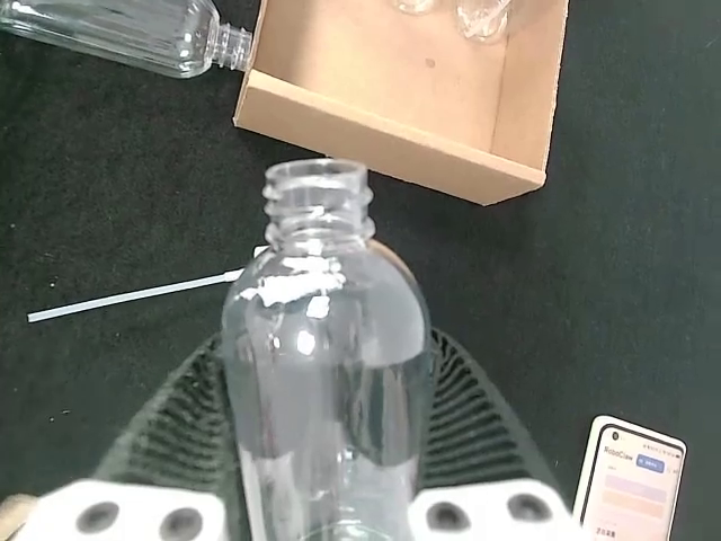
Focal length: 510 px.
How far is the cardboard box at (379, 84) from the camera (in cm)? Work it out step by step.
Actual span ≈ 15.3 cm
Edges: (250, 68), (555, 106)
Span in pixels = √((555 - 250)² + (106 - 68)²) = 307 px
Depth = focal length × actual span / span in pixels = 510 × 15.3 / 307 = 25.4 cm
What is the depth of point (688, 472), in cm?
33.0
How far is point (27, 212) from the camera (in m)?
0.220
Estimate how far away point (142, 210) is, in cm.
23.5
